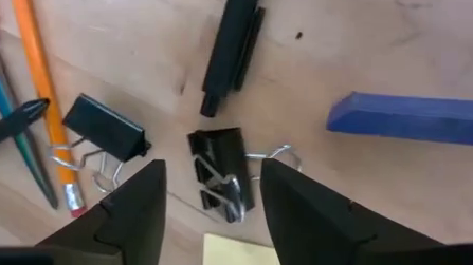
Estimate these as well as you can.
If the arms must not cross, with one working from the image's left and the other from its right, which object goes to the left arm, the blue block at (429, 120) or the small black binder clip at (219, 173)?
The small black binder clip
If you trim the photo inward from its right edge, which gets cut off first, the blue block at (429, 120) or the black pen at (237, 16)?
The blue block
